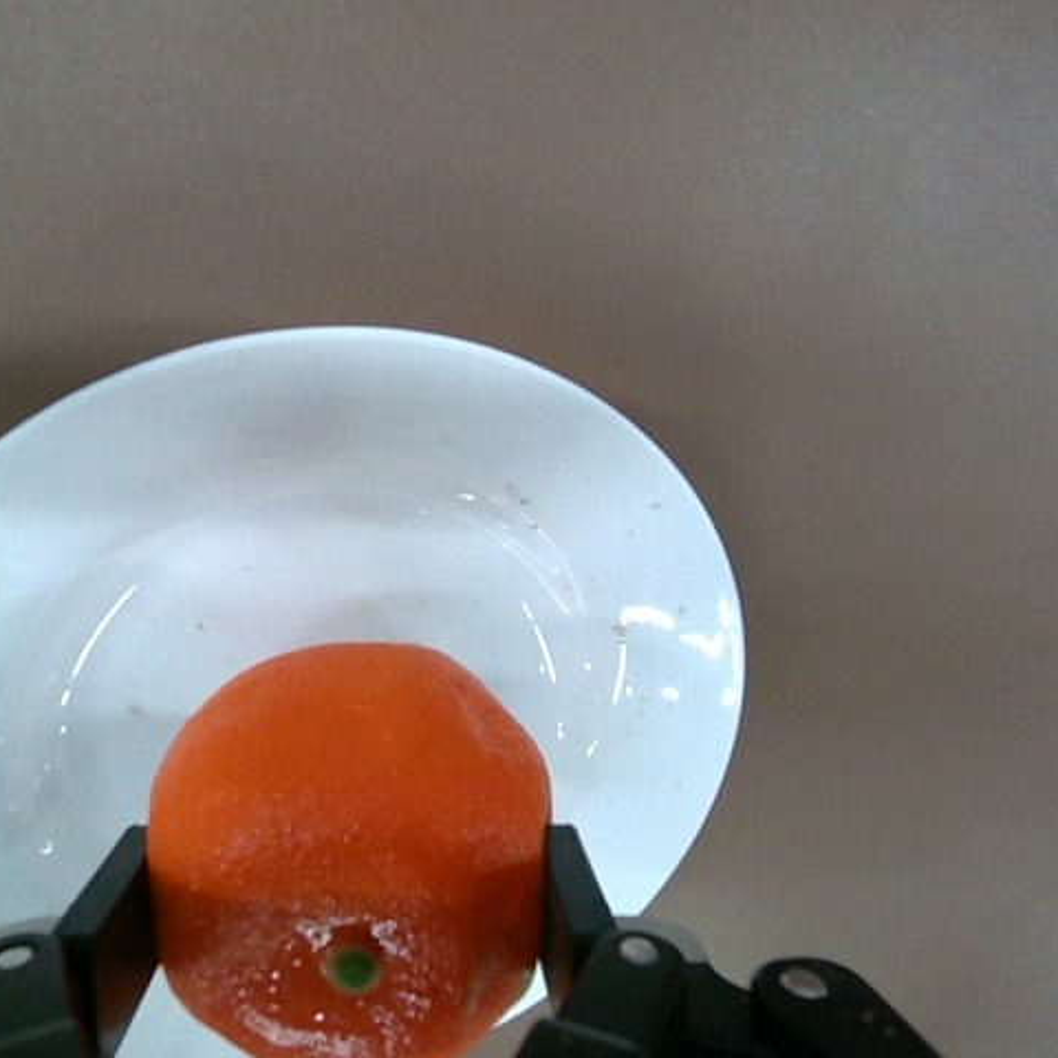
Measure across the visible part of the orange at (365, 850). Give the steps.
Actual size ≈ 6.3 cm
Edges: (148, 850), (541, 850)
Size in pixels = 541 − 148 = 393 px
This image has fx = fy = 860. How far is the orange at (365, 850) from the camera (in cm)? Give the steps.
Depth = focal length × actual size ÷ size in pixels = 860 × 6.3 ÷ 393 = 13.8 cm
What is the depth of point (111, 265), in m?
0.18
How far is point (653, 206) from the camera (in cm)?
20.6
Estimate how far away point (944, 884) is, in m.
0.35
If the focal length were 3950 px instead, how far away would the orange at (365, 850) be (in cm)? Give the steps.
Depth = focal length × actual size ÷ size in pixels = 3950 × 6.3 ÷ 393 = 63.3 cm
